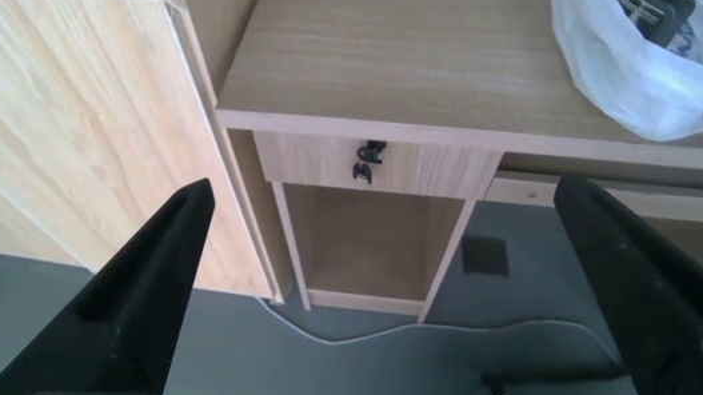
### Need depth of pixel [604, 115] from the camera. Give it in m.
0.479 meters

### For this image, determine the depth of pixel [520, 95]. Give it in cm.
49.5 centimeters

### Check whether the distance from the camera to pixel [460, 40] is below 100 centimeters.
Yep

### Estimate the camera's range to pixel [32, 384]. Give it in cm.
7.0 centimeters

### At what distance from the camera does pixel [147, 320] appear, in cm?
9.0 centimeters

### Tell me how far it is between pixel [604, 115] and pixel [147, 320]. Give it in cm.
51.1 centimeters

